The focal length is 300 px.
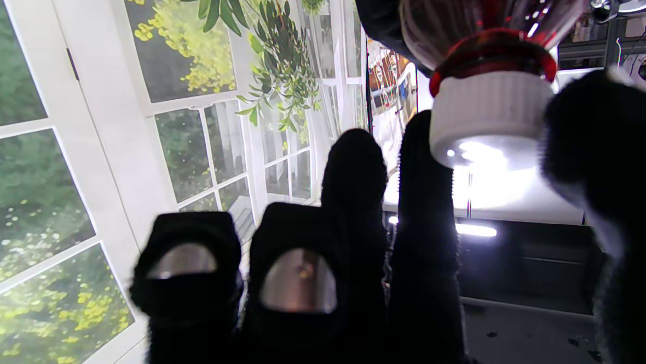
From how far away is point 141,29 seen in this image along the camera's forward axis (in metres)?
0.440

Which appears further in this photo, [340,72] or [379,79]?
[379,79]

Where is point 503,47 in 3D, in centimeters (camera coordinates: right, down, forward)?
(4.9, -3.7, 8.1)

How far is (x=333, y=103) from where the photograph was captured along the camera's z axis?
1.107 metres

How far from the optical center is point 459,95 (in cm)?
8.4

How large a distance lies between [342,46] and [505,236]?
306.5cm

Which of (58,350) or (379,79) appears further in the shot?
(379,79)

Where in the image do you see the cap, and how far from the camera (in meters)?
(490, 111), 0.077 meters

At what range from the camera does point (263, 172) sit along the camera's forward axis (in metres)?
0.766

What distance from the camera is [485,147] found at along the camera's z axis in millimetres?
83

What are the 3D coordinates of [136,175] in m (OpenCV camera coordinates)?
(-0.294, -0.011, 0.467)

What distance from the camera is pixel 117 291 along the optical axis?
1.549 ft

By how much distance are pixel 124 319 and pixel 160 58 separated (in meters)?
0.429

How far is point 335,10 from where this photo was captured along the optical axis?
3.515 ft

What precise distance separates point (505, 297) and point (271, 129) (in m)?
3.190

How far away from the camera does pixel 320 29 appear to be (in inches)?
38.87

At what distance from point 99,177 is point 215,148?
0.718 feet

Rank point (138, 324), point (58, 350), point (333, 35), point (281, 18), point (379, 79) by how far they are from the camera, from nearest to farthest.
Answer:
1. point (58, 350)
2. point (138, 324)
3. point (281, 18)
4. point (333, 35)
5. point (379, 79)
